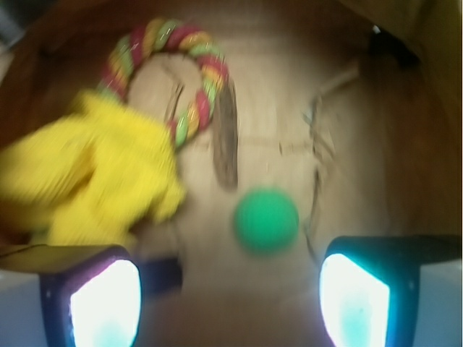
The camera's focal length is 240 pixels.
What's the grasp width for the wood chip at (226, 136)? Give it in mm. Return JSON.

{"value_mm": 18}

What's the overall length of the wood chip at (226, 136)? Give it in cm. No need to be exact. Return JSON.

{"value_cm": 7}

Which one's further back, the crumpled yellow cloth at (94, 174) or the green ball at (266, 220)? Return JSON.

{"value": "green ball"}

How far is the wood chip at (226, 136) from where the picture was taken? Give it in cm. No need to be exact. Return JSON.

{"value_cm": 16}

